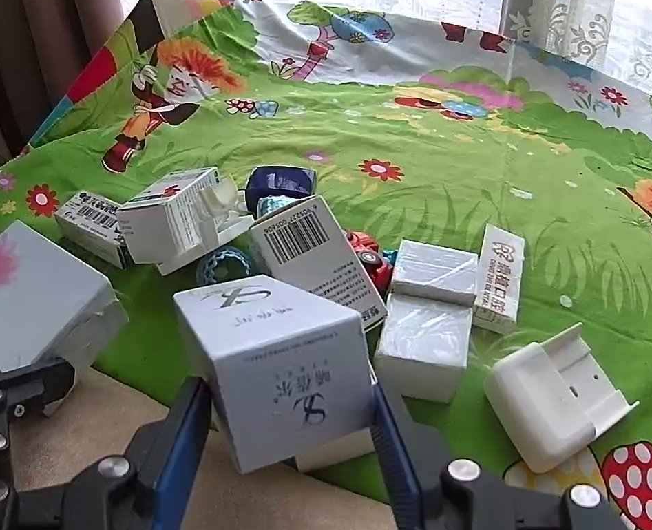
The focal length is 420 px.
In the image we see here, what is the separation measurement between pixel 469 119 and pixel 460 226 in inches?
8.49

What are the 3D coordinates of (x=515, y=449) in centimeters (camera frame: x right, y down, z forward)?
(9.7, 9.1, 18.3)

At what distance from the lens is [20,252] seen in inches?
6.83

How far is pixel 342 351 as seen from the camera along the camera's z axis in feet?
0.345

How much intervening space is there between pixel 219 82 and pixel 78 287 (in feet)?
1.350

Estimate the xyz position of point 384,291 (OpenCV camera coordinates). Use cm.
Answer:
(3.1, 1.4, 22.5)

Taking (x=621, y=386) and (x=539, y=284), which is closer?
(x=621, y=386)

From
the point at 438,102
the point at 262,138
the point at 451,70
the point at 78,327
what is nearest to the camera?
the point at 78,327

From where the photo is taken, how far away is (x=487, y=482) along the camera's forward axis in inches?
2.86

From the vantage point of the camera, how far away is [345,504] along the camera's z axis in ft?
0.514

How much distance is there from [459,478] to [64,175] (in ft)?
1.198

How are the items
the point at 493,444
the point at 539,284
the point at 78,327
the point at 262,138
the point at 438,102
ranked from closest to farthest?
1. the point at 78,327
2. the point at 493,444
3. the point at 539,284
4. the point at 262,138
5. the point at 438,102

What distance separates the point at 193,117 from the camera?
0.421 m

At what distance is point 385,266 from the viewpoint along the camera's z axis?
0.227 meters

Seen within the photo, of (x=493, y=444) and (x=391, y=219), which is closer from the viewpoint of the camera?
(x=493, y=444)

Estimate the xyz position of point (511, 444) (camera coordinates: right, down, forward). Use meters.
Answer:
(0.095, 0.089, 0.185)

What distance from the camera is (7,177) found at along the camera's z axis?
28.9 cm

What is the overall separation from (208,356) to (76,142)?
1.110 ft

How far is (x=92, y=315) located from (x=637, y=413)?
295 millimetres

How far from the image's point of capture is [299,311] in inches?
4.57

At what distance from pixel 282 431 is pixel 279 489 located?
73 mm

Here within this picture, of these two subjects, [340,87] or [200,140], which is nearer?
[200,140]

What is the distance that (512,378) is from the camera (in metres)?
0.187
